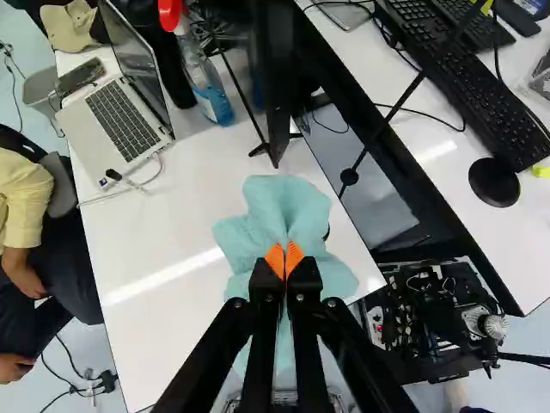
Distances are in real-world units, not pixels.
- Distance, the spot at pixel (347, 156) to the spot at pixel (73, 385)? Round it.
- 210 cm
- What's the front-to-back distance from the spot at pixel (188, 78) to the spot at pixel (514, 338), relative to the camera? Round it.
- 67 cm
- By how much does the camera's distance to the spot at pixel (73, 385) exceed its distance to the keyboard at pixel (468, 70)? Round it.
- 70 cm
- Does the spot at pixel (347, 156) lie beyond 300 cm of the camera?
- no
- camera to the spot at pixel (69, 372) longer than camera to the spot at pixel (96, 69)?
- yes
- How far off is the spot at pixel (220, 64) from whoever took this picture? Round it.
- 62 cm
